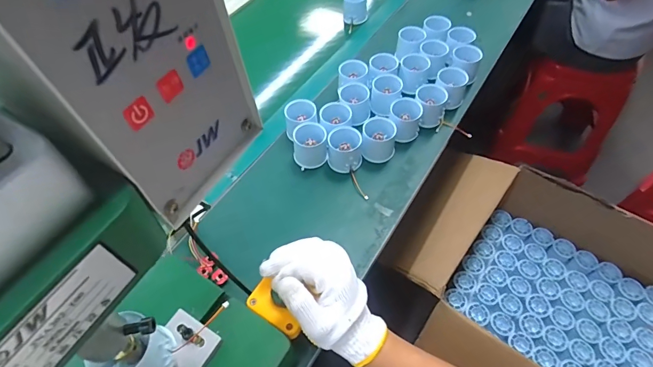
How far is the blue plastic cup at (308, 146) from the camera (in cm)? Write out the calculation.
Edges: (310, 122), (310, 169)
Physical size: about 7.5 cm
Size in the image = 169 - 122 = 47 px
Focal length: about 380 px
Depth = focal length * physical size / size in the image = 380 * 7.5 / 47 = 60.6 cm
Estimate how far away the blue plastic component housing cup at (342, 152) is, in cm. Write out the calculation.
Edges: (344, 126), (344, 173)
Physical size: about 7.5 cm
Size in the image = 173 - 126 = 47 px
Depth = focal length * physical size / size in the image = 380 * 7.5 / 47 = 60.6 cm
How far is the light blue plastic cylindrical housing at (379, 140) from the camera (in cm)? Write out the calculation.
Edges: (379, 116), (379, 163)
Physical size: about 7.5 cm
Size in the image = 163 - 116 = 47 px
Depth = focal length * physical size / size in the image = 380 * 7.5 / 47 = 60.6 cm
